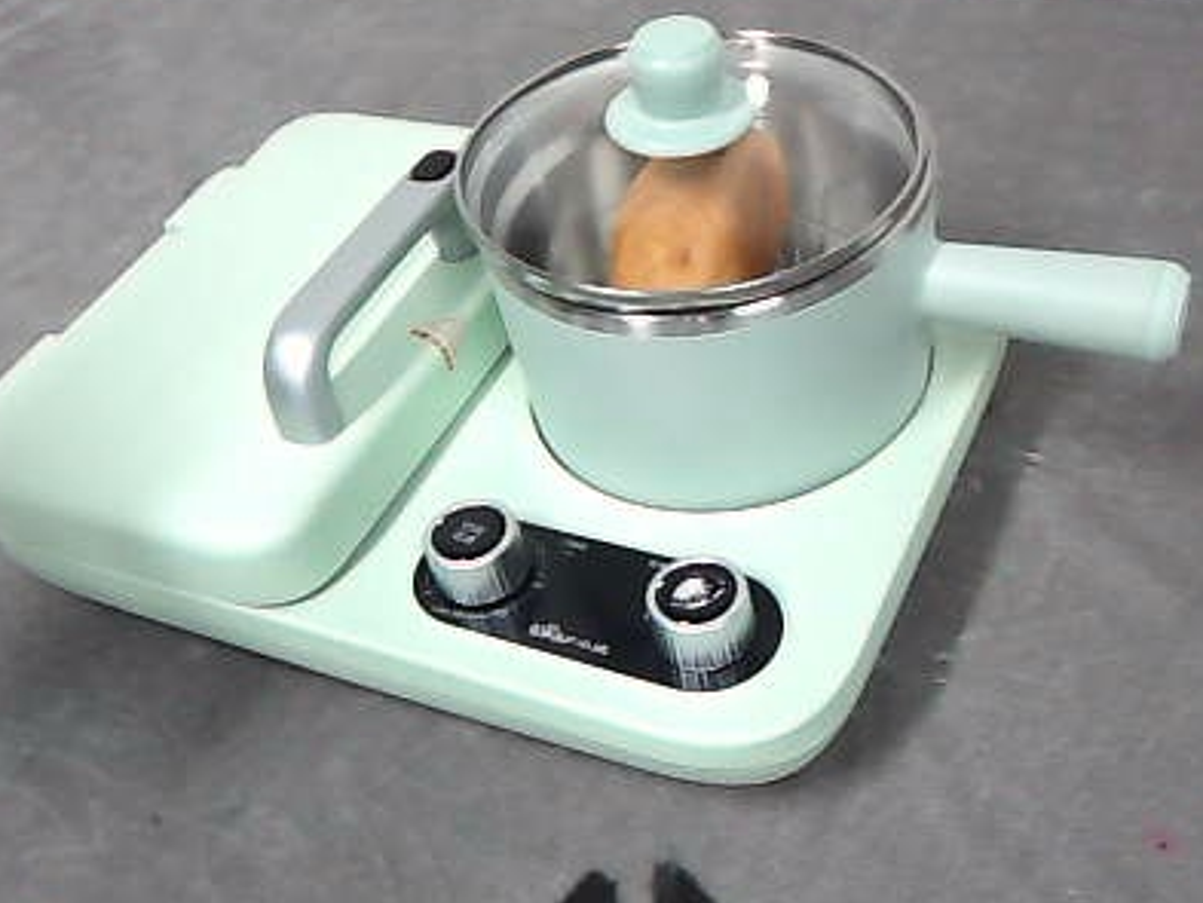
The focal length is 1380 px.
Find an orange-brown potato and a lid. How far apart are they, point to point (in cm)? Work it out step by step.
Orange-brown potato: at (702, 221), depth ≈ 45.3 cm
Lid: at (552, 160), depth ≈ 47.6 cm
Offset in the image plane ≈ 5.7 cm
Depth offset = 47.6 - 45.3 = 2.3 cm
Distance = sqrt(offset in the image plane^2 + depth offset^2) = sqrt(5.7^2 + 2.3^2) = 6.1 cm
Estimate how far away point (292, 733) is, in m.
0.52
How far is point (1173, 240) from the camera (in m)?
0.61
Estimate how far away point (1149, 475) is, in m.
0.53
